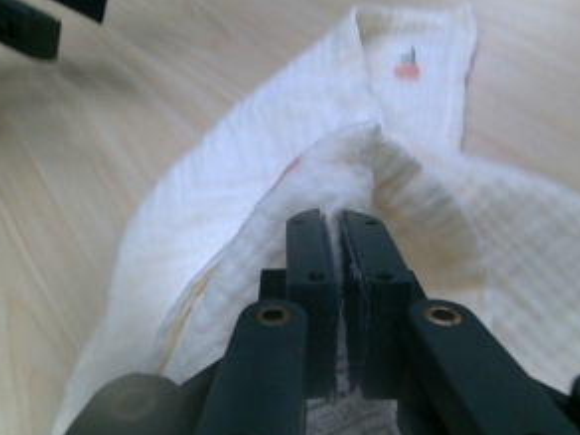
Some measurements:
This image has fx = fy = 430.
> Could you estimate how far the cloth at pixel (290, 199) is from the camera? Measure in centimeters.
11.4 cm
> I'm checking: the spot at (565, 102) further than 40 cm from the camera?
nope
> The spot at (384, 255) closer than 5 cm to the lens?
nope
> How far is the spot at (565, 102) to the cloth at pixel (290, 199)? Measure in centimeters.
17.7 cm
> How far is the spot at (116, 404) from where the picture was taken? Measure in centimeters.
5.4 cm
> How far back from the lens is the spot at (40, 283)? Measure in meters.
0.197 m
